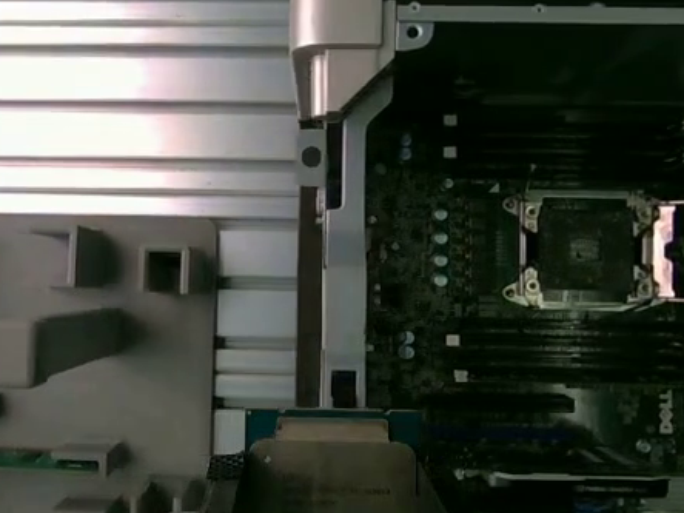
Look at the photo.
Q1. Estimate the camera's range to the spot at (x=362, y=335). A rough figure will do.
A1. 24 cm

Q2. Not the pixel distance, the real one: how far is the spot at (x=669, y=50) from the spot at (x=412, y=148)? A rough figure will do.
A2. 15 cm

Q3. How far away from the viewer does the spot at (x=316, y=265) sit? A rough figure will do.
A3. 39 cm

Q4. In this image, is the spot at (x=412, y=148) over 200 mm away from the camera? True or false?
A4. true

